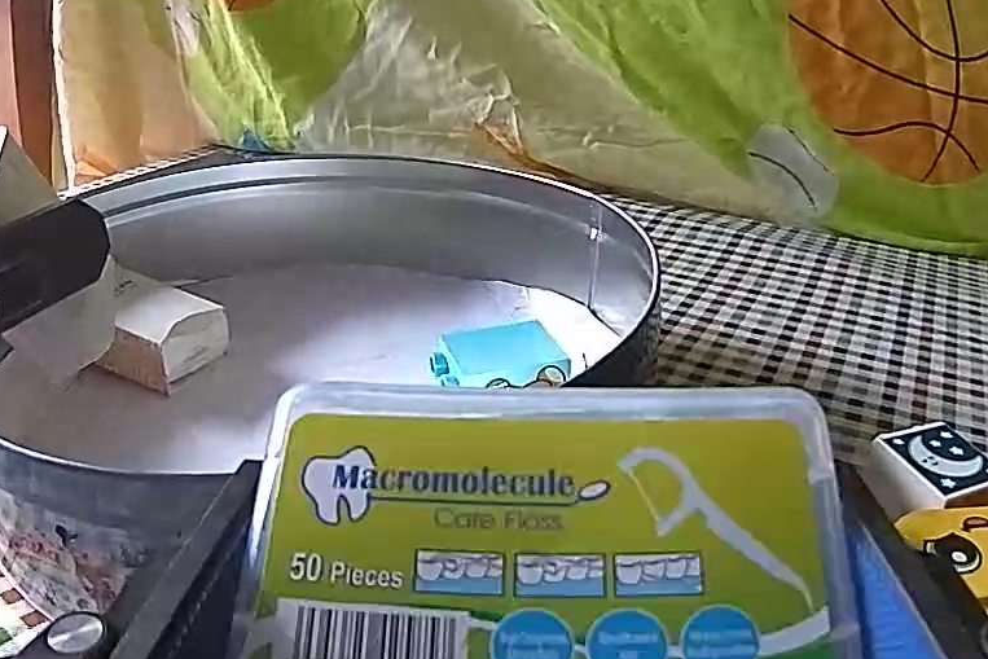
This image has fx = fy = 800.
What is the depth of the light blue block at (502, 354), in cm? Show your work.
Actual size ~ 4.5 cm
Endpoints: (430, 359), (563, 350)
Size in the image = sqrt((563 - 430)**2 + (359 - 350)**2) = 133 px
Distance from the camera = focal length * actual size / size in the image = 800 * 4.5 / 133 = 27.1 cm
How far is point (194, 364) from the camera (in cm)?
29.6
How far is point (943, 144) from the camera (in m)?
0.45
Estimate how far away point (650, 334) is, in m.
0.23
